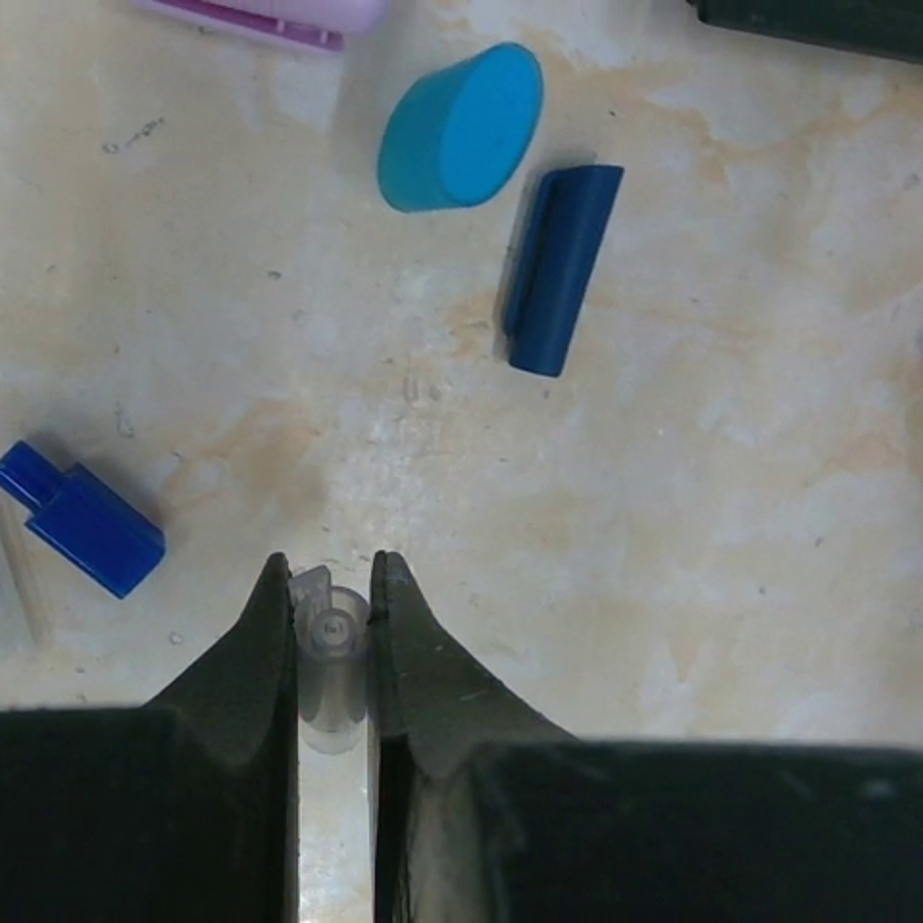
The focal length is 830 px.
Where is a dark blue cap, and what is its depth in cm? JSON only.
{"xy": [562, 266], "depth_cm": 15.9}
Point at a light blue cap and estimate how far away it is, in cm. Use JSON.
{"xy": [460, 127], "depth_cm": 12.8}
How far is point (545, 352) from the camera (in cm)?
16.4
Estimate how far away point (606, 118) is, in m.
0.163
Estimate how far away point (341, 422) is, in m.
0.168
